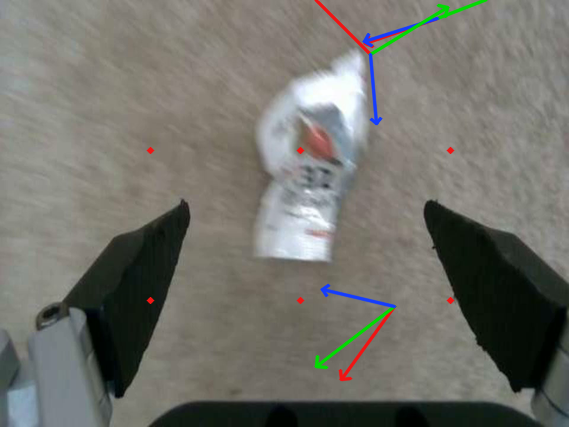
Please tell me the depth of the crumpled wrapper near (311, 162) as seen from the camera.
About 17.2 centimeters.

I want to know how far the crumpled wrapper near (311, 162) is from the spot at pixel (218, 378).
About 12.4 centimeters.

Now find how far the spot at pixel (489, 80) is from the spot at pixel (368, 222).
About 9.7 centimeters.

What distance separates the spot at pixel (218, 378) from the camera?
About 19.3 centimeters.

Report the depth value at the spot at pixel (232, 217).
About 19.1 centimeters.

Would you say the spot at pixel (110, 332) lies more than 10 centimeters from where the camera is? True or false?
False.

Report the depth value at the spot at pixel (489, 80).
About 17.3 centimeters.

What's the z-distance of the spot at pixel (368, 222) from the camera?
About 18.1 centimeters.

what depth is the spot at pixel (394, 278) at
About 18.0 centimeters.

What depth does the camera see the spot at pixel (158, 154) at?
About 19.8 centimeters.

